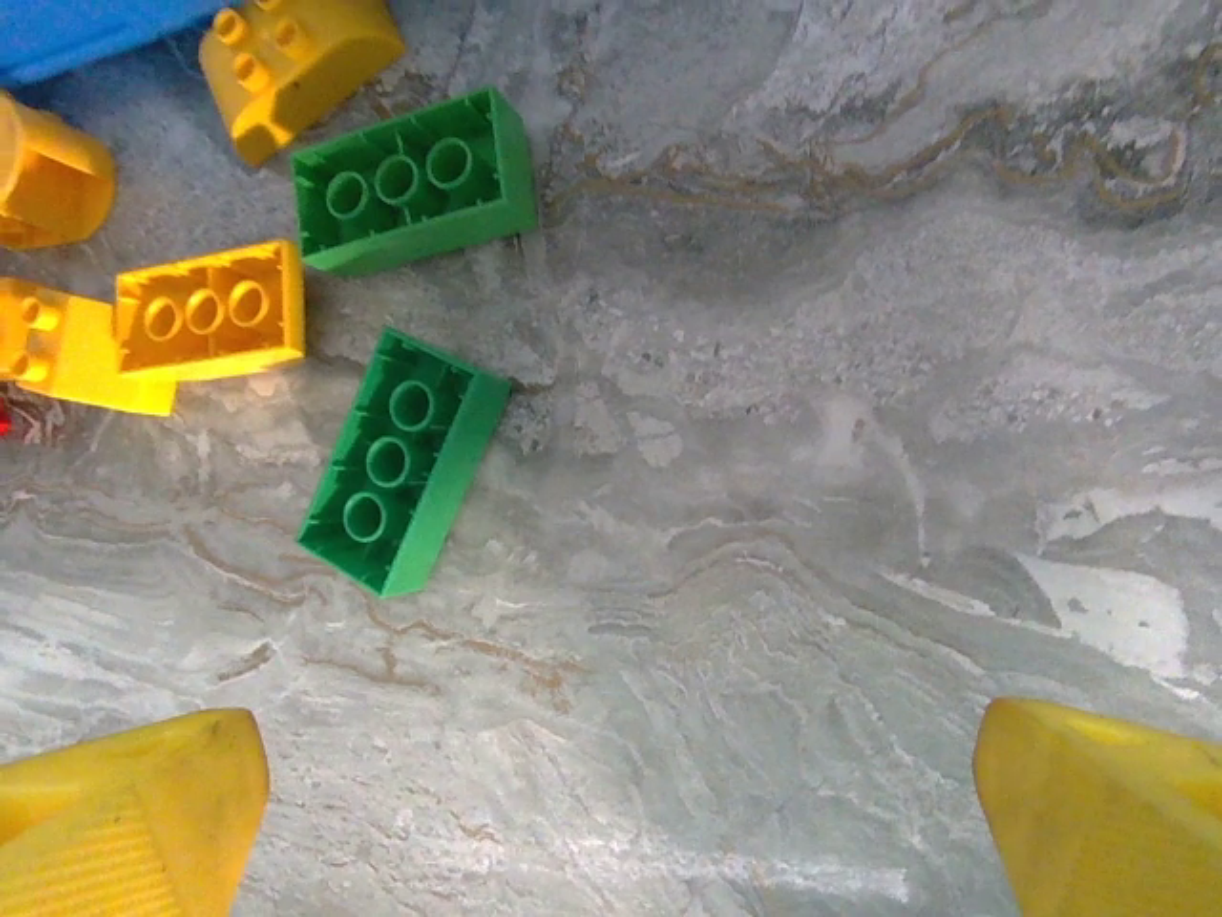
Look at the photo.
Q: Which way would a fan aimed from the yellow brick at (x=214, y=316) at the long green brick at (x=422, y=421) push the air, left or right as seen by the camera?
Options: right | left
A: right
Q: If image x increased to the left instead, would the x of the yellow brick at (x=214, y=316) minus the x of the long green brick at (x=422, y=421) be negative or positive?
Options: positive | negative
A: positive
